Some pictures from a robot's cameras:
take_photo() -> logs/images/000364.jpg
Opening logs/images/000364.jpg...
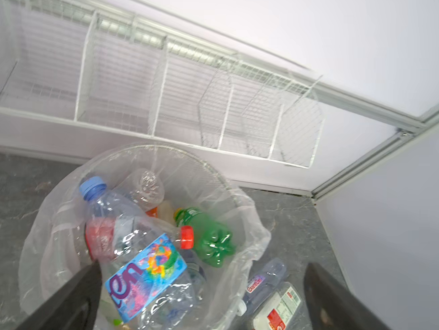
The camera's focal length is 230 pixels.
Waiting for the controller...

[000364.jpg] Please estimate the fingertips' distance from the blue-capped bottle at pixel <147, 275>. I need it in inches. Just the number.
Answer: 7.7
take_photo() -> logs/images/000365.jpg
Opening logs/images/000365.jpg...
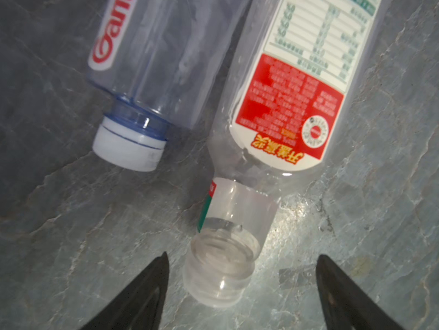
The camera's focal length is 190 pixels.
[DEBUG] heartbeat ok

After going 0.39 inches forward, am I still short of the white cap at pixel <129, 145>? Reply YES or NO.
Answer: YES
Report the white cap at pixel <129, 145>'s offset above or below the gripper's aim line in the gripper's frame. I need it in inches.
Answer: up 2.1
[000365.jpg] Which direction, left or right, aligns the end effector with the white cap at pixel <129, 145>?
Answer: left
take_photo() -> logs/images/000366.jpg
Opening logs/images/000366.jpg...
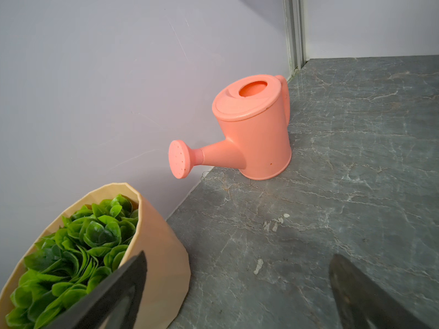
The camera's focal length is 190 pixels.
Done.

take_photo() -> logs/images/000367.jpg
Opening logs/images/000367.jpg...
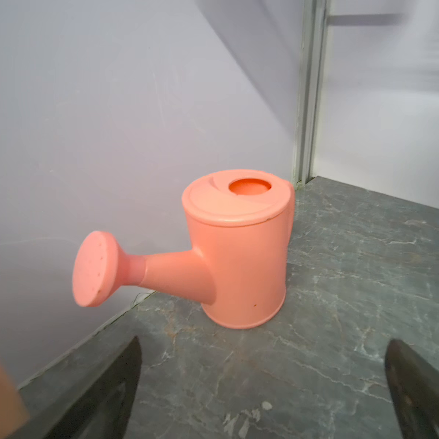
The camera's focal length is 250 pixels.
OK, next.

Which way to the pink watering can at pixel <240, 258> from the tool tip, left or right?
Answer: left
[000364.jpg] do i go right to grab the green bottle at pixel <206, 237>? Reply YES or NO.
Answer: YES
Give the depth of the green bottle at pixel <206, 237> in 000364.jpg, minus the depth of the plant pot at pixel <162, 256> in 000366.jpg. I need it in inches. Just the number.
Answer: 6.4
